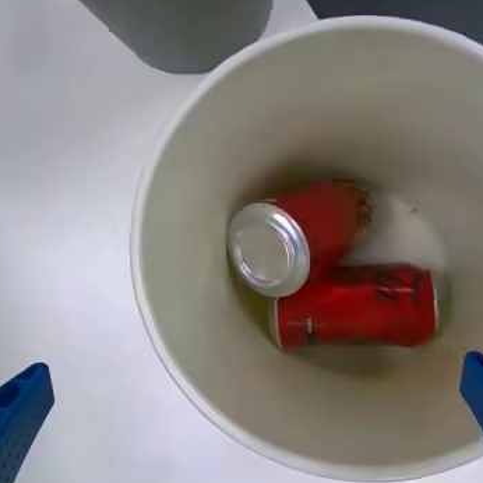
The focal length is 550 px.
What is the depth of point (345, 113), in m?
0.346
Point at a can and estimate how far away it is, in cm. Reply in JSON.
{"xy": [279, 246], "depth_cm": 35.7}
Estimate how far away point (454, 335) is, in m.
0.396
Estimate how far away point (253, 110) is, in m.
0.311
